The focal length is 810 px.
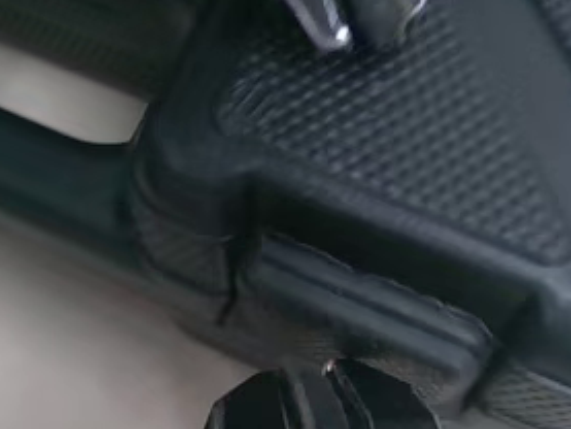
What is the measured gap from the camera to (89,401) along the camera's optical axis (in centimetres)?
11.8

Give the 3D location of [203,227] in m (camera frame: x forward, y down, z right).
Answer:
(0.084, 0.002, -0.009)

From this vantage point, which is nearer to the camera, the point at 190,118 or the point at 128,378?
the point at 190,118

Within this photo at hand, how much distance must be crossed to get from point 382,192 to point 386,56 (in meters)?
0.02

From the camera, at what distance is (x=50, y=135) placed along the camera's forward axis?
10.5 cm

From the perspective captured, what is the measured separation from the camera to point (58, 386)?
11.9 centimetres

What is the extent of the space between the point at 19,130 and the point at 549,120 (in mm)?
64

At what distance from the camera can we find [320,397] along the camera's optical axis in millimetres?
77

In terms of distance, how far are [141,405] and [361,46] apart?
0.06 m

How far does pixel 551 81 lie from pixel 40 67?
0.09 m

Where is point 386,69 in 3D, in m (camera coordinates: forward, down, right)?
(0.085, -0.015, 0.010)

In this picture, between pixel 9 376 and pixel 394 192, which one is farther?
pixel 9 376

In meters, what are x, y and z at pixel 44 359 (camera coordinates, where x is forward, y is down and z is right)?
(0.121, 0.022, -0.037)

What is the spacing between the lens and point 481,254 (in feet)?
0.26

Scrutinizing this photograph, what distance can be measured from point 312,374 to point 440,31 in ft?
0.12

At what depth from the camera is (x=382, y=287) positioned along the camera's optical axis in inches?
3.29

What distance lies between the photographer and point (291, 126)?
8.2 cm

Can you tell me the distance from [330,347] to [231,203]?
0.068 ft

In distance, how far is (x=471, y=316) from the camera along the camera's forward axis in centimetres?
8.2

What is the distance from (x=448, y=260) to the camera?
0.08 meters

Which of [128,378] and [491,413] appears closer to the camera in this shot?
[491,413]
